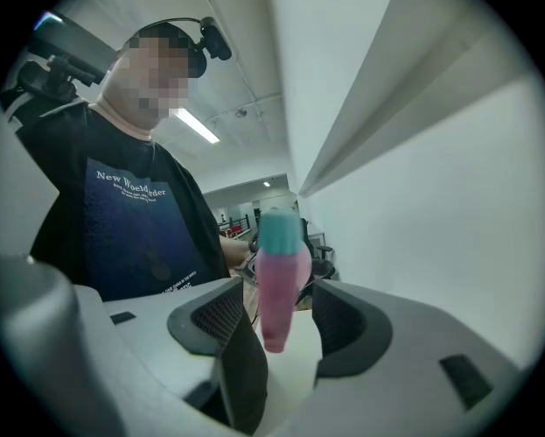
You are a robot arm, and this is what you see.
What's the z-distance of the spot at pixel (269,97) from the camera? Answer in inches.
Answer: 70 in
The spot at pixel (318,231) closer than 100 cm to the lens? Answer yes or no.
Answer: No
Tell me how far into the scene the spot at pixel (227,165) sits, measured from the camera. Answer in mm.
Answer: 3664 mm
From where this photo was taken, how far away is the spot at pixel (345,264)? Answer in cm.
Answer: 106 cm
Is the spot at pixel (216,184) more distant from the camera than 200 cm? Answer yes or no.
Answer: Yes
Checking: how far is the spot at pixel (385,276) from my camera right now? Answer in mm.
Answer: 487 mm
